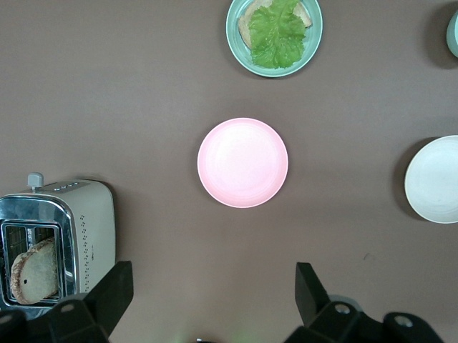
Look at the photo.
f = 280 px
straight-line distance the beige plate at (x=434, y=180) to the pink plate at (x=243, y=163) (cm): 42.3
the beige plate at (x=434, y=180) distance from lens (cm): 60.8
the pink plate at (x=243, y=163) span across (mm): 200
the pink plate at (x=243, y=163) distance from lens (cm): 62.8
